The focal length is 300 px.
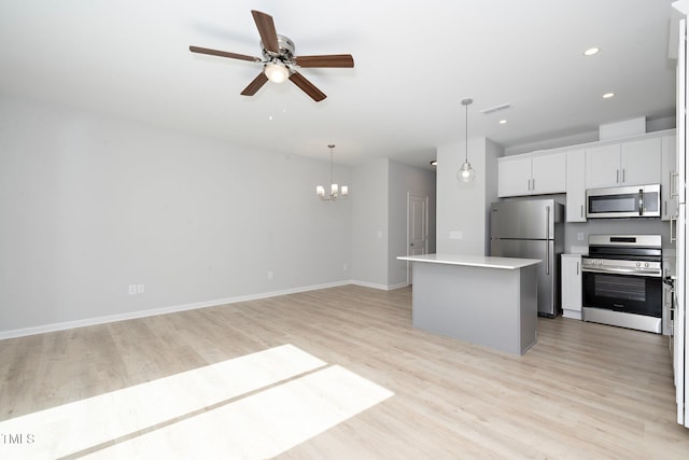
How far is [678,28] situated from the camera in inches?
77.8

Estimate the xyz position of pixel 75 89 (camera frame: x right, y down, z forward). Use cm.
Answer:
(-296, -154, 336)

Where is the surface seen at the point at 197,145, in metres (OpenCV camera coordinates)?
(-2.35, -1.34, 4.88)

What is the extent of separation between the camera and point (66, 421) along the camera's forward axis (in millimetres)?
1938

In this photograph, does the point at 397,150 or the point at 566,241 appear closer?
the point at 566,241

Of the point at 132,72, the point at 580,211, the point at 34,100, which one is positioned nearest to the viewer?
the point at 132,72

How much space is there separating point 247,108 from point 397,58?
201 centimetres

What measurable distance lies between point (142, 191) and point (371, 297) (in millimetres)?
4023

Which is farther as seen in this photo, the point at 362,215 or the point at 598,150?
the point at 362,215

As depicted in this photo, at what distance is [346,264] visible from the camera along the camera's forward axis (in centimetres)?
698

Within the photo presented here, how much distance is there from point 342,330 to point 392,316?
0.94 m

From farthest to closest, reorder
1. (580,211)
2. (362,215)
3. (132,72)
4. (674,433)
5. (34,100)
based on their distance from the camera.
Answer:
(362,215) > (580,211) > (34,100) > (132,72) > (674,433)

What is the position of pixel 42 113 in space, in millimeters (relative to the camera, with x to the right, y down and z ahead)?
(-3648, -1405, 3680)

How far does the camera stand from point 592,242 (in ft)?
13.7

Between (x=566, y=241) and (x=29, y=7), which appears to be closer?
(x=29, y=7)

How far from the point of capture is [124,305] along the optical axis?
13.8 feet

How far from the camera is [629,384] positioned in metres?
2.42

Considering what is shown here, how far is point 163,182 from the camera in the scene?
455 centimetres

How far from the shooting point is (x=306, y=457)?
5.39ft

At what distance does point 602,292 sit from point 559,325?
0.71 m

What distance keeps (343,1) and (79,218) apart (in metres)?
4.08

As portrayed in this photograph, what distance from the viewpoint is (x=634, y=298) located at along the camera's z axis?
12.1 feet

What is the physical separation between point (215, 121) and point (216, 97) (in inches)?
32.7
